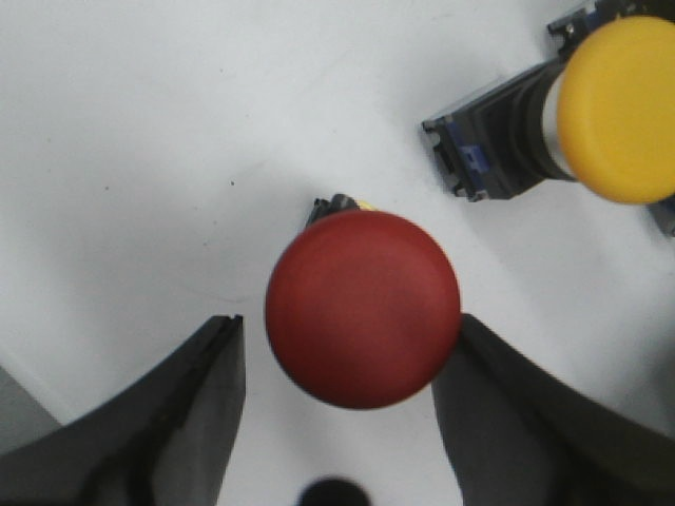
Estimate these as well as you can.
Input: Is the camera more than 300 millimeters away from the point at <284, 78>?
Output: nope
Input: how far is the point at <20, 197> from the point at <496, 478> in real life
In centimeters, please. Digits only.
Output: 14.5
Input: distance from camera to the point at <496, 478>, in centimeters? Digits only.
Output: 8.7
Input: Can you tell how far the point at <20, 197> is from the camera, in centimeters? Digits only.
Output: 15.2
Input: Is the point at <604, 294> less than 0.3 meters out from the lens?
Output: yep
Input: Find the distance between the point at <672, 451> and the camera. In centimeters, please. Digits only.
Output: 6.6
